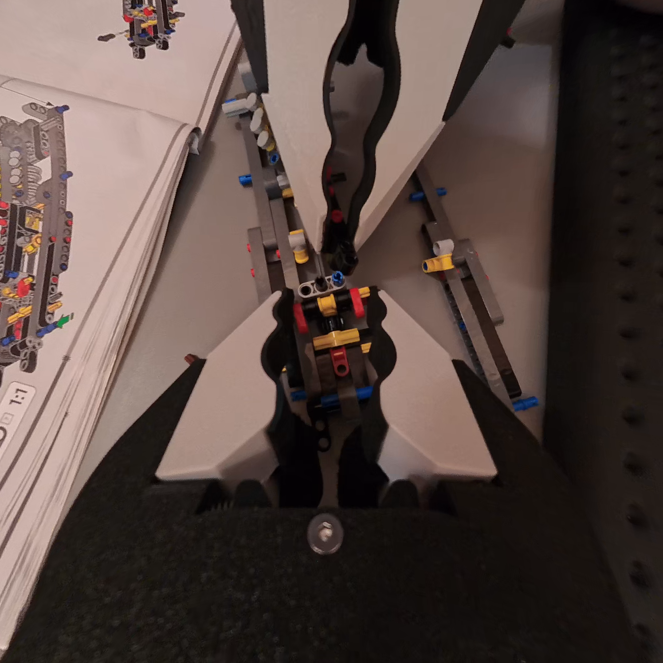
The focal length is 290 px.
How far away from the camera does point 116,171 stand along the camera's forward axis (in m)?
0.167

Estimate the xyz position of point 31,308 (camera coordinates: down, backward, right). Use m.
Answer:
(-0.012, -0.150, -0.154)

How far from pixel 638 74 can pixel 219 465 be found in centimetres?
35.2

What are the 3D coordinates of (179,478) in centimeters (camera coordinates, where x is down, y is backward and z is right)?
(3.1, -6.2, -3.2)

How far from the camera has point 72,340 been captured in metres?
0.148

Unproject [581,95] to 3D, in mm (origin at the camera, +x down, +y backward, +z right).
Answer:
(-167, -207, 177)

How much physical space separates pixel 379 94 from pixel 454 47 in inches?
5.86

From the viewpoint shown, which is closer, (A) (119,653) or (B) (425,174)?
(A) (119,653)

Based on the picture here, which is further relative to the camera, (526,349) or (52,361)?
(526,349)

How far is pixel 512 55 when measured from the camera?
235mm

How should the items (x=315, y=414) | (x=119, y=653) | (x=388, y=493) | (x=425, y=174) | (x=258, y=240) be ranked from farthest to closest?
(x=425, y=174), (x=258, y=240), (x=315, y=414), (x=388, y=493), (x=119, y=653)

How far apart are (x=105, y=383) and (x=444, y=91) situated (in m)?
0.191

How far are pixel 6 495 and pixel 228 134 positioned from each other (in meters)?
0.227

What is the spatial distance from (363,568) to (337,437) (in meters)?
0.104

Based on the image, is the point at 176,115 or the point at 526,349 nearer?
the point at 526,349

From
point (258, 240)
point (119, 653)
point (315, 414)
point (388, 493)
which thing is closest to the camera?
point (119, 653)

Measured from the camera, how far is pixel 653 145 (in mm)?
190

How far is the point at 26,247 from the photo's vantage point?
0.514 ft

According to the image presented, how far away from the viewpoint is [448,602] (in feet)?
0.140

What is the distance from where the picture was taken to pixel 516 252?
7.34 inches

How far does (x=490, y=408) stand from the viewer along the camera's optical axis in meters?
0.078

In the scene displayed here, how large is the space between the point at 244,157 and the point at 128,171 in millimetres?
68

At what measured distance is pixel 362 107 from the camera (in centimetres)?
20.9
